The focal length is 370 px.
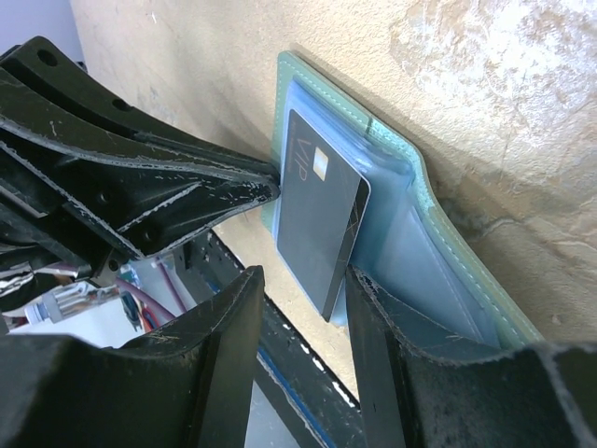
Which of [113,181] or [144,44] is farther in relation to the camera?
[144,44]

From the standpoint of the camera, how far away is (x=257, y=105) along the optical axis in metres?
0.190

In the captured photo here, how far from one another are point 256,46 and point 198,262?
9.06 inches

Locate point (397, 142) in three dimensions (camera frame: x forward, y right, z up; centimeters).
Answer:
(11.7, 2.9, 2.8)

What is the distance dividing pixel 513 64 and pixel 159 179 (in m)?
0.145

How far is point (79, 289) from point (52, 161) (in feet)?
1.942

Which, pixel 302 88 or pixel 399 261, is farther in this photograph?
pixel 302 88

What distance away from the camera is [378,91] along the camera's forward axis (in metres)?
0.127

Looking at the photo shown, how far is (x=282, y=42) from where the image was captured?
15.8 cm

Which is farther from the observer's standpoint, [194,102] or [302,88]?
[194,102]

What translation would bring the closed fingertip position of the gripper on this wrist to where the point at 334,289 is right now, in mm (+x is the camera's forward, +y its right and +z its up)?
(10, 14, -8)

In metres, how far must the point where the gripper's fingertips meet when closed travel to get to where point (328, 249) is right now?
0.015

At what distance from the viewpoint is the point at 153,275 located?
55.2 centimetres

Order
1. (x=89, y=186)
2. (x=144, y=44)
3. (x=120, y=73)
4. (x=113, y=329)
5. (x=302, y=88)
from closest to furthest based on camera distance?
1. (x=302, y=88)
2. (x=89, y=186)
3. (x=144, y=44)
4. (x=120, y=73)
5. (x=113, y=329)

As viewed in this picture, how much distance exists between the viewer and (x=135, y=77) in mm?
336

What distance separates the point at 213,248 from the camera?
31.5 cm

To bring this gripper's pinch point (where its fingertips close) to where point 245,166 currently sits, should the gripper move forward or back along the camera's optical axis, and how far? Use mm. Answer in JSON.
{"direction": "forward", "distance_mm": 22}

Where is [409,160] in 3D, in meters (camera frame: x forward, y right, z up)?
(0.115, 0.033, 0.022)

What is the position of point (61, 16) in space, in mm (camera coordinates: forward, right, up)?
(484, -327, 285)

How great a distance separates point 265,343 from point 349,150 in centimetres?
20.9

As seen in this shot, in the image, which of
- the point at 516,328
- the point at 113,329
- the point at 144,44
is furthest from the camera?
the point at 113,329

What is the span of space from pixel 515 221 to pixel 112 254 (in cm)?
17.8

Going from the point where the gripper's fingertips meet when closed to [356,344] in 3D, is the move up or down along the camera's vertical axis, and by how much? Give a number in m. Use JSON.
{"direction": "down", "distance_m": 0.019}

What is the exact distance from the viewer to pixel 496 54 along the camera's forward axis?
3.69 inches

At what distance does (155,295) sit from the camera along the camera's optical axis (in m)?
0.588

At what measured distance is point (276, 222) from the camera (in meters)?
0.190

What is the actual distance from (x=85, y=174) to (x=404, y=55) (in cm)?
14.3
